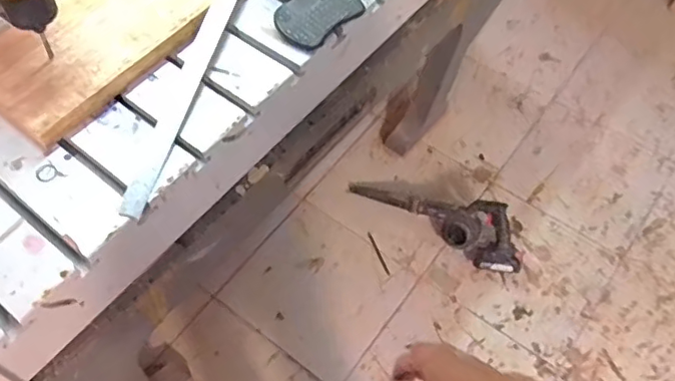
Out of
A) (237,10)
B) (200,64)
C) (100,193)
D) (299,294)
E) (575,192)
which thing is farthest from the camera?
(575,192)

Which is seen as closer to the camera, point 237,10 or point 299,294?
point 237,10

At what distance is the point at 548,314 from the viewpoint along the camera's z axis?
1.54 m

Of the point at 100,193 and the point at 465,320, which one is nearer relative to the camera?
the point at 100,193

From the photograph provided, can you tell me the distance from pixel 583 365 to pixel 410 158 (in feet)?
2.33

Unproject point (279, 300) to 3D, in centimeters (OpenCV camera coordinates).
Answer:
(-15.7, 29.0, 144.9)

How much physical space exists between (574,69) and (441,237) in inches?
30.12

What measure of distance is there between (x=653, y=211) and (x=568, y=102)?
1.326 feet

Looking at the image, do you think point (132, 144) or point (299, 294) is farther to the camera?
point (299, 294)

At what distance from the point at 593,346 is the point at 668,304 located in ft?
0.82

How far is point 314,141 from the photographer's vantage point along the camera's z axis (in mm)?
1008

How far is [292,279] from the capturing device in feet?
4.90

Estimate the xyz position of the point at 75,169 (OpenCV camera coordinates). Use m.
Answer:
(-0.344, -0.027, 0.690)

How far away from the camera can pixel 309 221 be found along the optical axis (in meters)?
1.58

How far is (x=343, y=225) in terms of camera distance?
1602 mm

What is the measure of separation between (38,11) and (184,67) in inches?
8.32

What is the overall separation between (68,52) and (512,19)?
159.7 cm

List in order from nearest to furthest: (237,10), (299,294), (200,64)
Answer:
(200,64)
(237,10)
(299,294)

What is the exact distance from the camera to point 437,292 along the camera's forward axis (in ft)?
4.99

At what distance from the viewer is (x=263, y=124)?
31.99 inches

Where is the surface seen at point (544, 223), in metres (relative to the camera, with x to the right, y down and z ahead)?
(0.564, 0.097, 1.684)

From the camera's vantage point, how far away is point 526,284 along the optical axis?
1570mm

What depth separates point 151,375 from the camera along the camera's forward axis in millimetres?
1275
